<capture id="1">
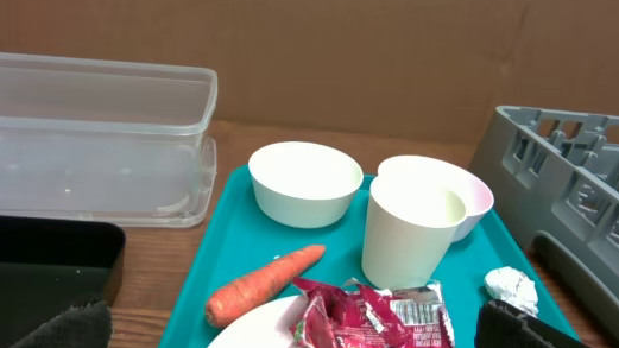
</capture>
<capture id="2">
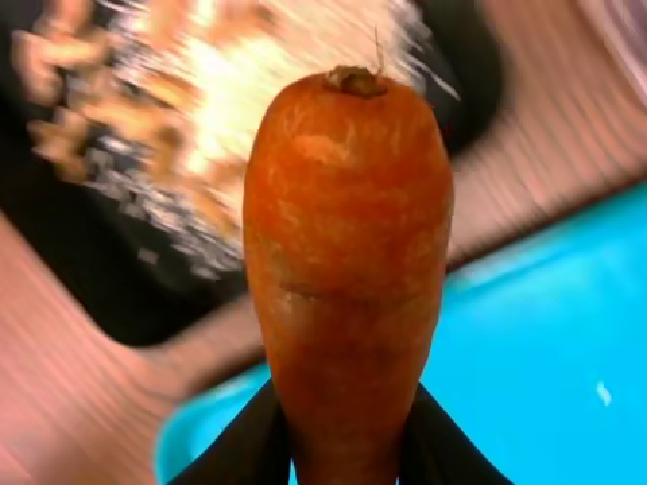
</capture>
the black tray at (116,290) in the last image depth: 20.5 cm
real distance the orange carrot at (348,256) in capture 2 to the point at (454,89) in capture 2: 14.9 cm
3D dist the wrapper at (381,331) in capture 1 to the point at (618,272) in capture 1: 20.7 cm
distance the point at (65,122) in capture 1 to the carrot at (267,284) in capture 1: 20.4 cm
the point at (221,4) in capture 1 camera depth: 52.9 cm
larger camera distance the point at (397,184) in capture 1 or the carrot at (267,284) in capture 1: the point at (397,184) in capture 1
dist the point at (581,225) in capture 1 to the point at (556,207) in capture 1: 3.2 cm
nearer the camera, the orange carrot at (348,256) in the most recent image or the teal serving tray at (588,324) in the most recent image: the orange carrot
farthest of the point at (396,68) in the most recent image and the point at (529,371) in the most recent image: the point at (529,371) in the most recent image
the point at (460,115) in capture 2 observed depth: 18.2 cm
